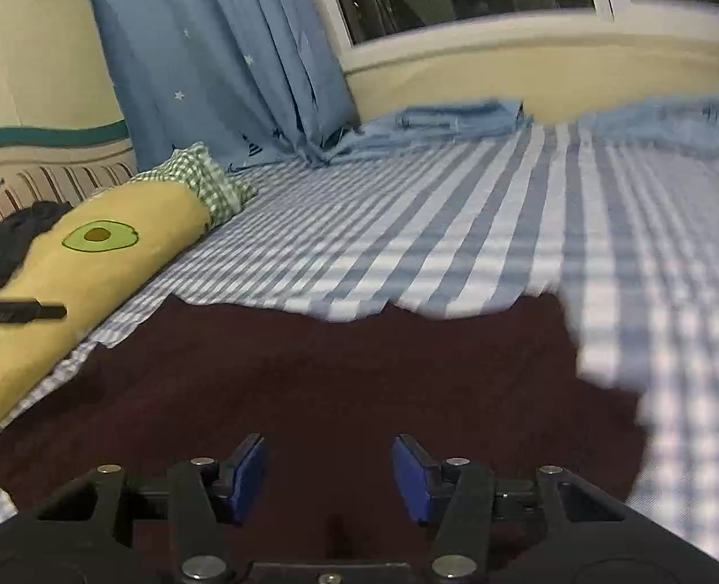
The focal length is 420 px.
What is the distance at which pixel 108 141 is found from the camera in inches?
53.88

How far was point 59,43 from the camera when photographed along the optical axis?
43.01 inches

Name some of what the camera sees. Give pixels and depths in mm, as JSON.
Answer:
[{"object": "dark maroon garment", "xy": [325, 382], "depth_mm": 357}]

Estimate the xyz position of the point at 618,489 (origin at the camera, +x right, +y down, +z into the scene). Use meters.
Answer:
(0.150, 0.106, 0.188)

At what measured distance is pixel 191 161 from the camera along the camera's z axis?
90.3cm

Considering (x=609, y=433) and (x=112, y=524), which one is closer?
(x=112, y=524)

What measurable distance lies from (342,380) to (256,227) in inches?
21.45

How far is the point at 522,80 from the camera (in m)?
1.003

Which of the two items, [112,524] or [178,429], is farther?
[178,429]

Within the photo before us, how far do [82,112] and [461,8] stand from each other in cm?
136.5

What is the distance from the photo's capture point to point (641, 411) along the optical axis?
242mm

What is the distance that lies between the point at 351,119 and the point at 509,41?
20.47 inches

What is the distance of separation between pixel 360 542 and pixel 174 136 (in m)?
1.635

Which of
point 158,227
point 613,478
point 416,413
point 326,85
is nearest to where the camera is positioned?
point 613,478

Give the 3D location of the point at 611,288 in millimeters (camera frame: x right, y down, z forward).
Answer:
(251, -9, 368)

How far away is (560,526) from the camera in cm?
6.1

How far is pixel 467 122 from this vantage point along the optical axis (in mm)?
1022

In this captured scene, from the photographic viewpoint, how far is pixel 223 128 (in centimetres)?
140.2
